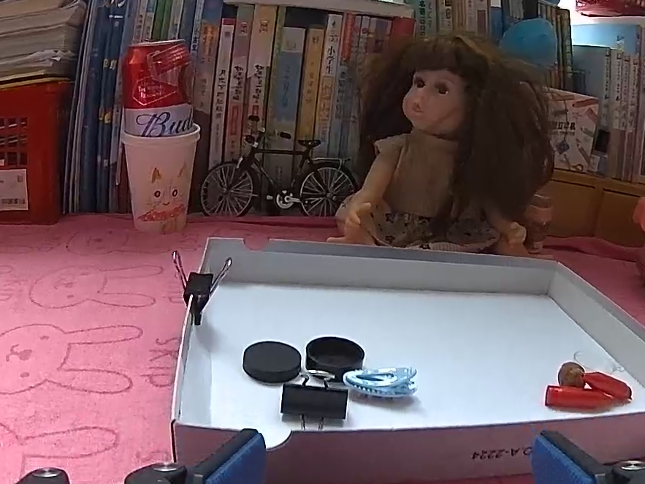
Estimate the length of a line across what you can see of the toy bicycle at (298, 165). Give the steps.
Actual size ≈ 14.5 cm
Opposite edges: (213, 166), (346, 165)
Size in the image = √((346 - 213)² + (166 - 165)²) = 133 px
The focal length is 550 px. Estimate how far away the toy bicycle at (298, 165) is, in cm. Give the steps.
Depth = focal length × actual size / size in the image = 550 × 14.5 / 133 = 60.0 cm
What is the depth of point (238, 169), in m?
0.544
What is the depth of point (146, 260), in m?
0.418
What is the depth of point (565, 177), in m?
0.627
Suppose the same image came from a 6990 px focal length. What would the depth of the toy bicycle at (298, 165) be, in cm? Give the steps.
Depth = focal length × actual size / size in the image = 6990 × 14.5 / 133 = 762.1 cm
